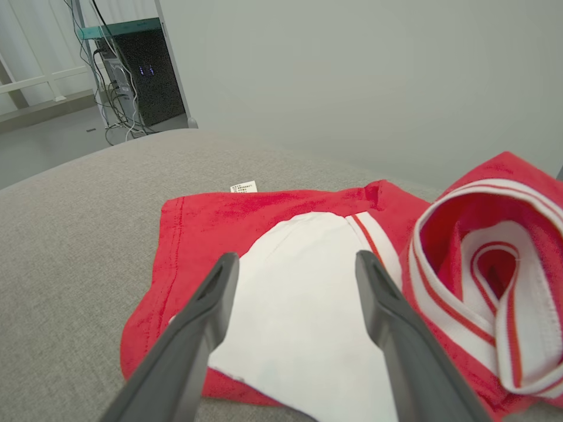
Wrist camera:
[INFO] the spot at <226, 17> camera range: 0.714 m
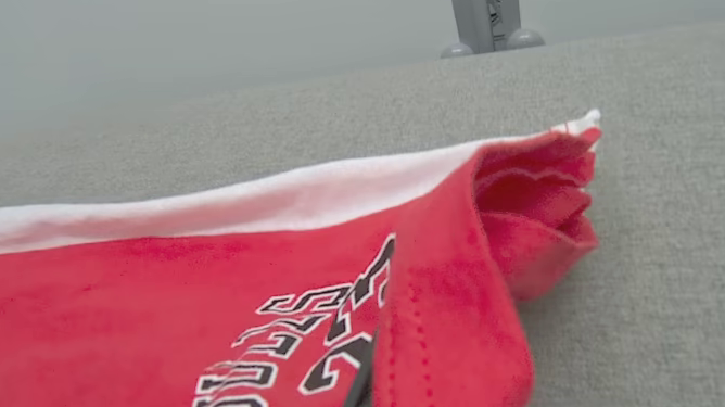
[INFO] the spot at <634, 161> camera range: 0.191 m
